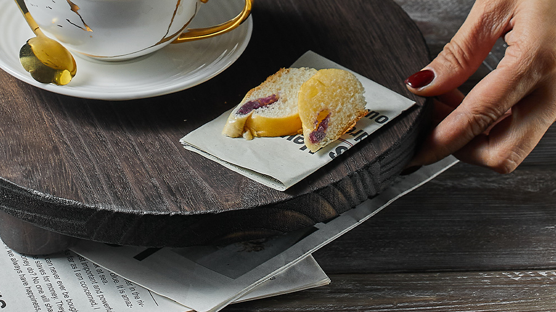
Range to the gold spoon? About 731 mm from the camera.
